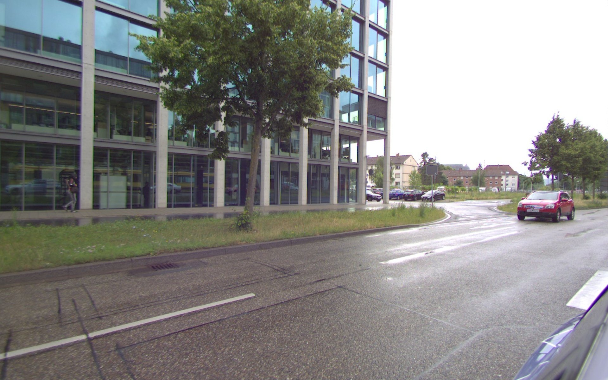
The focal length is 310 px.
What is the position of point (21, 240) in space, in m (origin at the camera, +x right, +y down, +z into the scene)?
(-7.04, 1.32, 7.95)

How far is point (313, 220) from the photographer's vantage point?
13618 mm

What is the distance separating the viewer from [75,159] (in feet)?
57.7

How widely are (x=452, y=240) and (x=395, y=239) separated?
165 centimetres

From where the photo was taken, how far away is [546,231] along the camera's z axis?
11.7 metres

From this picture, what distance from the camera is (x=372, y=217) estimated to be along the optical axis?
14.8 metres

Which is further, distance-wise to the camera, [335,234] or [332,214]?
[332,214]

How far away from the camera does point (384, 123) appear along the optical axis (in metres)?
33.9

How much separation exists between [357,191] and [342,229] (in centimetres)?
2339

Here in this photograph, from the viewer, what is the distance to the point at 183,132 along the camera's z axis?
10949 mm

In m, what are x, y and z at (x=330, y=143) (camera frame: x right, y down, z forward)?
(2.78, -3.75, 28.43)

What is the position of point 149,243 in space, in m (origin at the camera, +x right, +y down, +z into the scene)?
(-3.47, 1.26, 7.25)

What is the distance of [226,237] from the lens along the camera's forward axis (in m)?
8.63

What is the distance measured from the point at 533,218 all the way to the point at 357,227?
1277 cm

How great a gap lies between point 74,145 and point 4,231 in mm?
10368

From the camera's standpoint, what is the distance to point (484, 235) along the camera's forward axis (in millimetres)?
10349

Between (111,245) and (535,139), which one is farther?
(535,139)

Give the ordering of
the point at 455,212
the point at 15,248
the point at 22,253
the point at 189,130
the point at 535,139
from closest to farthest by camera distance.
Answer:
the point at 22,253
the point at 15,248
the point at 189,130
the point at 455,212
the point at 535,139

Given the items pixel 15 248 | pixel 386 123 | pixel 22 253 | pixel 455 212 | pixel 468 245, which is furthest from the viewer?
pixel 386 123

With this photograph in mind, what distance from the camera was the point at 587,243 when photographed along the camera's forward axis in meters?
9.06

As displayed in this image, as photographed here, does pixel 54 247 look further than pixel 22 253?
Yes

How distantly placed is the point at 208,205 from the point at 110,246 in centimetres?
1580

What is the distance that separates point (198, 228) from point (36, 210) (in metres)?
9.90
